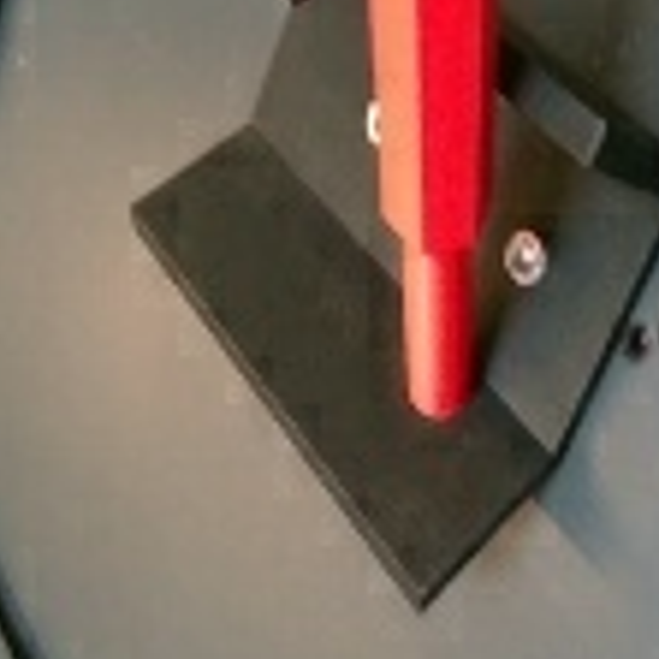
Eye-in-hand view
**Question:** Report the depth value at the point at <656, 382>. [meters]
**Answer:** 0.197

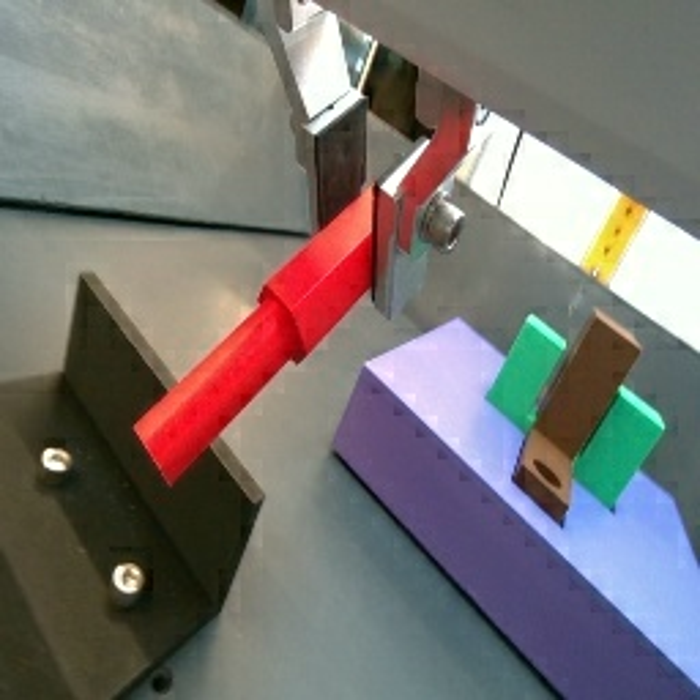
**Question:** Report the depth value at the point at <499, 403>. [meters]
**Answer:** 0.320

